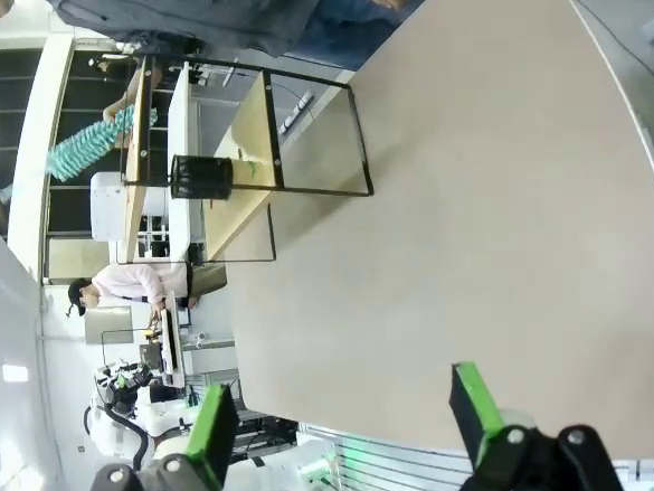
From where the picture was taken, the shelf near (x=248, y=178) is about 614 mm away.
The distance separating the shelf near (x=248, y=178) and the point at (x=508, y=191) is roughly 385 mm.
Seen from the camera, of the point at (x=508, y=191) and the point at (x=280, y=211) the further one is the point at (x=280, y=211).
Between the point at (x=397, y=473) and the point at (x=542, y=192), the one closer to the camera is the point at (x=542, y=192).
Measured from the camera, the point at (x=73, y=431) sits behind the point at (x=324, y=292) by 4025 mm.
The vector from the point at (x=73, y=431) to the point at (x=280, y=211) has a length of 6105 mm.
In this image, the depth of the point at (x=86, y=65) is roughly 6147 mm.
